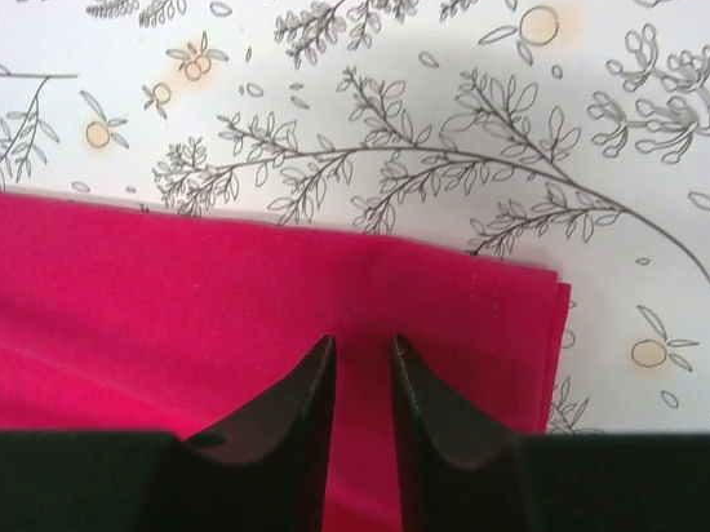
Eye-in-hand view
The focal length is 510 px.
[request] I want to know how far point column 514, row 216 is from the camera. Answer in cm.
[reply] 13.5 cm
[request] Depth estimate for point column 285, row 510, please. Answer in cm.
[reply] 6.7 cm
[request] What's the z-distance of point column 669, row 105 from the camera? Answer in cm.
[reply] 12.0 cm
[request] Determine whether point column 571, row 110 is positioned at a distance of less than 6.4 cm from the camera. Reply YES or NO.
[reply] NO
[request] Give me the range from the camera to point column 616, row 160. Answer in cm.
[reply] 12.6 cm
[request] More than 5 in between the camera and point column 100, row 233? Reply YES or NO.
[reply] YES
